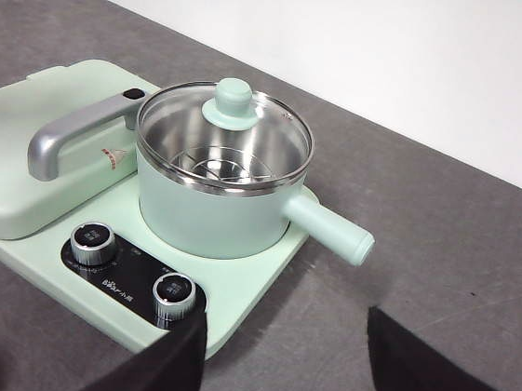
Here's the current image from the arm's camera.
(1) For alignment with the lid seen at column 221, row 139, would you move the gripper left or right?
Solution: left
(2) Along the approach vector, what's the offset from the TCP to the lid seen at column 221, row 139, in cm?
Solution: 29.3
